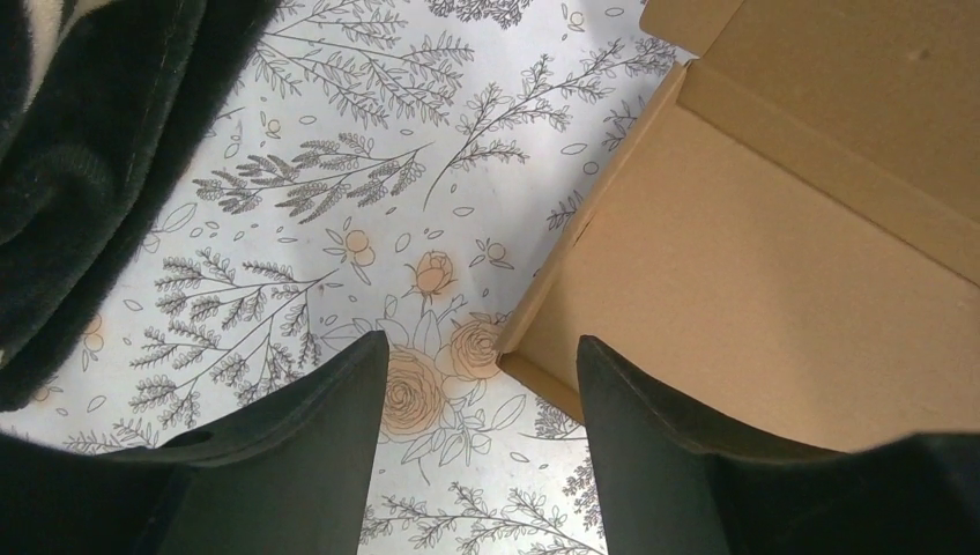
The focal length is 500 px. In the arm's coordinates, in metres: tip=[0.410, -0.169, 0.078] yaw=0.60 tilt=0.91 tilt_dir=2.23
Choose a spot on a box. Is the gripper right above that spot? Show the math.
Box: at (764, 260)
Where the gripper would land: (498, 331)
Error right in the picture ≈ 0.114 m
Error up in the picture ≈ 0.031 m
Picture right, in the arm's axes = (cos(yaw), sin(yaw)) = (cos(0.60), sin(0.60)) = (0.825, 0.565)
Picture up, in the arm's axes = (-sin(yaw), cos(yaw)) = (-0.565, 0.825)
Move = error right × picture right + error up × picture up = 0.114 × (0.825, 0.565) + 0.031 × (-0.565, 0.825) = (0.077, 0.090) m
Target = tip + move = (0.410, -0.169) + (0.077, 0.090) = (0.487, -0.079) m
Length of the move = √(0.077² + 0.090²) = 0.118 m
Lined up (within 0.02 m)? 0.118 ≥ 0.02, so no
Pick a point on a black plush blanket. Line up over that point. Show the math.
Black plush blanket: at (120, 68)
Where the gripper would land: (498, 331)
Error right in the picture ≈ -0.163 m
Error up in the picture ≈ 0.113 m
Picture right, in the arm's axes = (cos(yaw), sin(yaw)) = (cos(0.60), sin(0.60)) = (0.825, 0.565)
Picture up, in the arm's axes = (-sin(yaw), cos(yaw)) = (-0.565, 0.825)
Move = error right × picture right + error up × picture up = -0.163 × (0.825, 0.565) + 0.113 × (-0.565, 0.825) = (-0.198, 0.001) m
Target = tip + move = (0.410, -0.169) + (-0.198, 0.001) = (0.212, -0.168) m
Length of the move = √((-0.198)² + 0.001²) = 0.198 m
Lined up already (within 0.02 m)? 0.198 ≥ 0.02, so no
